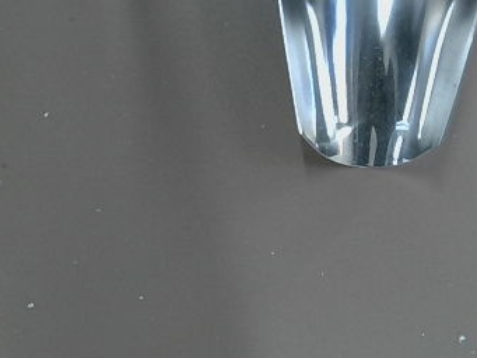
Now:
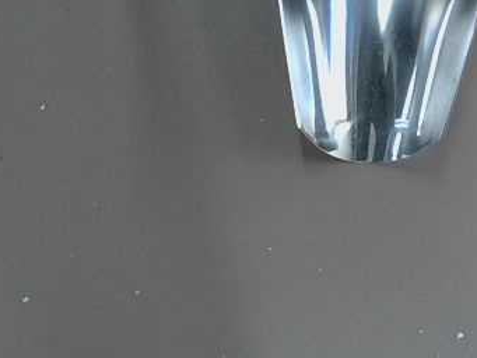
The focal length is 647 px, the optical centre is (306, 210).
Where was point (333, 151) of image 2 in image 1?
[334, 156]
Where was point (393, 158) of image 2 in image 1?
[394, 162]
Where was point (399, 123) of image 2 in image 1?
[400, 126]
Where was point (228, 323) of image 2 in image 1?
[232, 327]
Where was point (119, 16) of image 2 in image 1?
[121, 23]
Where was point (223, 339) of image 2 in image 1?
[226, 343]
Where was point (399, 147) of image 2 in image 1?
[400, 151]
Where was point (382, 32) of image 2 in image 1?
[382, 38]
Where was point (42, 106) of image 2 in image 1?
[46, 114]
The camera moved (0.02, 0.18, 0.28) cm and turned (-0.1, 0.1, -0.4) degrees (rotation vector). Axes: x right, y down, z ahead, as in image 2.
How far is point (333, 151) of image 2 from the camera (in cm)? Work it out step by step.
In image 1: (334, 156)
Lens distortion: small
Without the rotation = (334, 156) rotated by (0.1, -0.1, 0.4) degrees = (333, 155)
Disparity in y = 155 - 151 = 4 px, too small to triangulate
Depth: about 31.2 cm
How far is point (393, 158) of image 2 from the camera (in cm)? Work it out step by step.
In image 1: (394, 162)
Lens distortion: small
Without the rotation = (394, 162) rotated by (0.1, -0.1, 0.4) degrees = (393, 161)
Disparity in y = 161 - 158 = 3 px, too small to triangulate
Depth: about 30.9 cm
